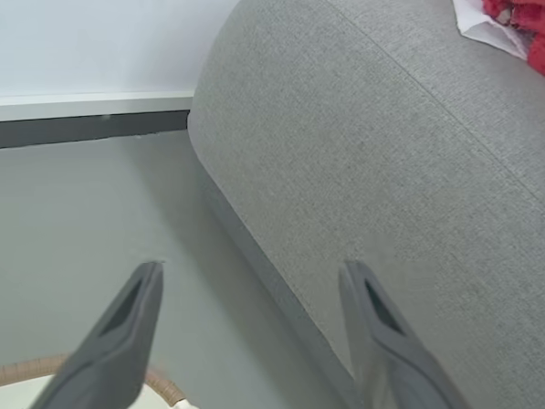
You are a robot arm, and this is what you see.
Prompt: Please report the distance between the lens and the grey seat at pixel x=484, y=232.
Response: Roughly 307 mm from the viewpoint.

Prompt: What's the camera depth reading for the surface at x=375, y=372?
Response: It's 80 mm away.

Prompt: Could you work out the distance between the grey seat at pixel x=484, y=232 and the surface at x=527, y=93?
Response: Roughly 122 mm.

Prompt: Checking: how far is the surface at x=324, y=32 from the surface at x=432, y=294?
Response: 229 mm or so.

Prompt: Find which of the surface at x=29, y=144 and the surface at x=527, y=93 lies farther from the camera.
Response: The surface at x=29, y=144 is further away.

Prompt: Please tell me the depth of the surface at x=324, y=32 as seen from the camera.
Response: Somewhere near 386 mm.

